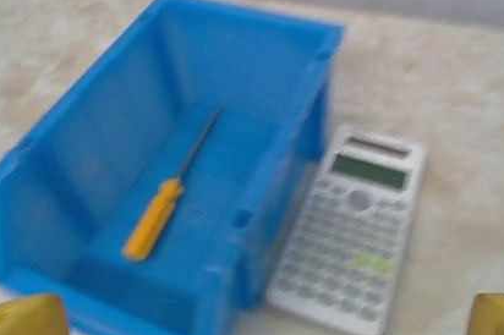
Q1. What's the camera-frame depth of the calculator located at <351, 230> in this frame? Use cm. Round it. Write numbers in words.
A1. Thirty-five centimetres.

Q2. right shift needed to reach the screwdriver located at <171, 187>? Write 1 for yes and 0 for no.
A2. 0

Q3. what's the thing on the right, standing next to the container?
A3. It's a silver calculator with a lot of buttons.

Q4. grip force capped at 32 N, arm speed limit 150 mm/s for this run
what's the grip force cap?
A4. 32 N

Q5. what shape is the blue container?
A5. It's a rectangular open-top box.

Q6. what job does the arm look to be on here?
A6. sorting items into a bin

